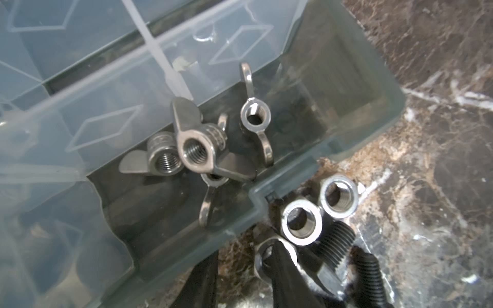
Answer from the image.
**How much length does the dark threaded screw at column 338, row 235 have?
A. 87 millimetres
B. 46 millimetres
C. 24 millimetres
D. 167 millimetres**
C. 24 millimetres

